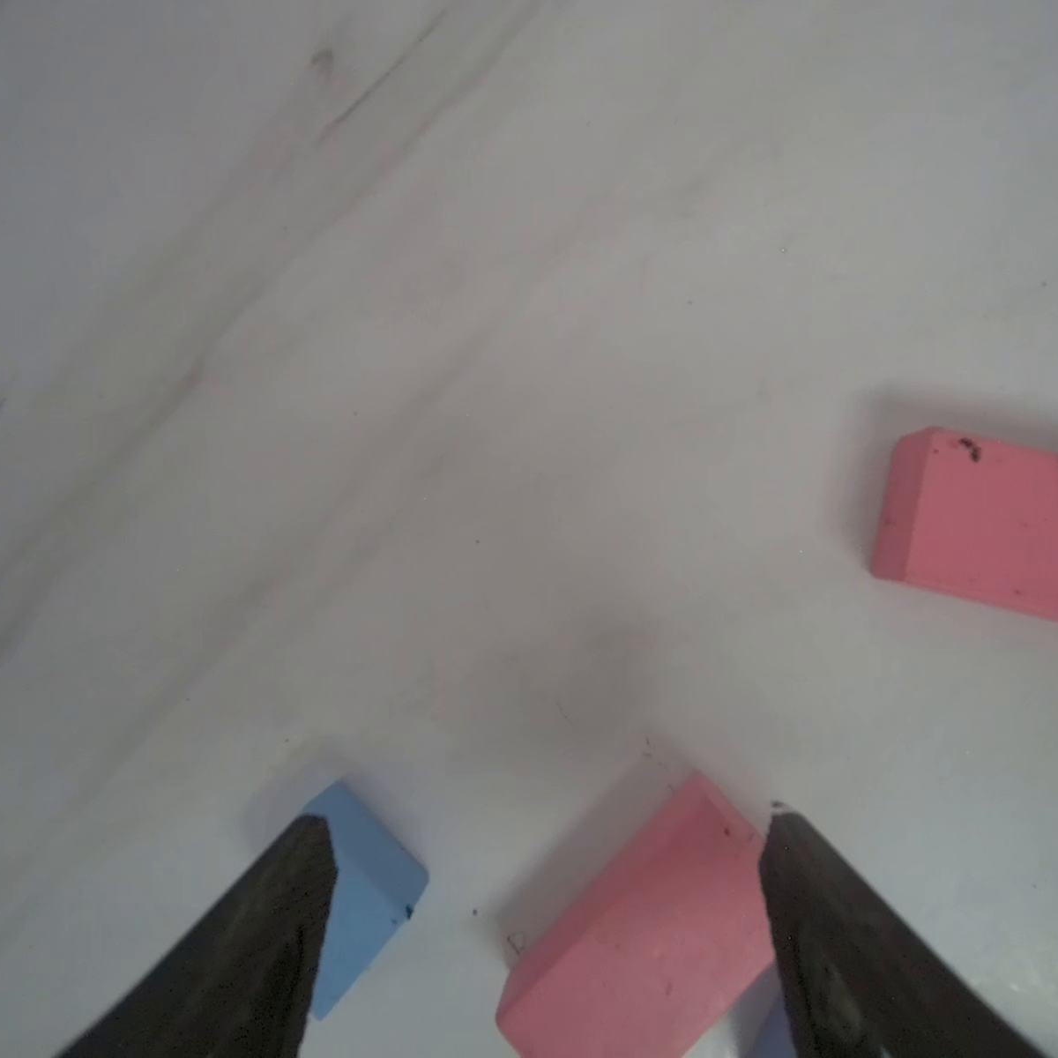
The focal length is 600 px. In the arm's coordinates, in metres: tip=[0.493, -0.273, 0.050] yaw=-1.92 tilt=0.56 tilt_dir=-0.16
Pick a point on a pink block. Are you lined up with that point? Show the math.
Pink block: pixel (635, 927)
Spot straight below the gripper: (570, 773)
Error right in the image ≈ 0.014 m
Error up in the image ≈ -0.023 m
Image right, in the arm's axes = (cos(yaw), sin(yaw)) = (cos(-1.92), sin(-1.92)) = (-0.342, -0.940)
Image up, in the arm's axes = (-sin(yaw), cos(yaw)) = (0.940, -0.342)
Move = error right × image right + error up × image up = 0.014 × (-0.342, -0.940) + (-0.023) × (0.940, -0.342) = (-0.026, -0.005) m
Target = tip + move = (0.493, -0.273) + (-0.026, -0.005) = (0.467, -0.278) m
Length of the move = √((-0.026)² + (-0.005)²) = 0.026 m
Lined up (within 0.02 m)? 0.026 ≥ 0.02, so no
